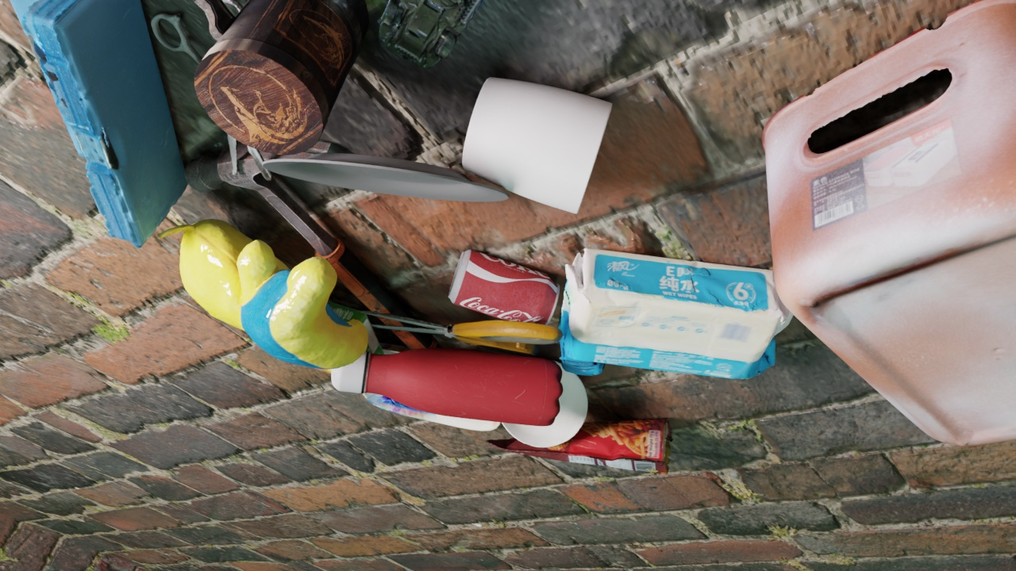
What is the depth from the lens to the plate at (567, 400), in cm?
83.8
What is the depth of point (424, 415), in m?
0.899
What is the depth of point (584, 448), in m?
0.856
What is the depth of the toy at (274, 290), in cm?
67.8
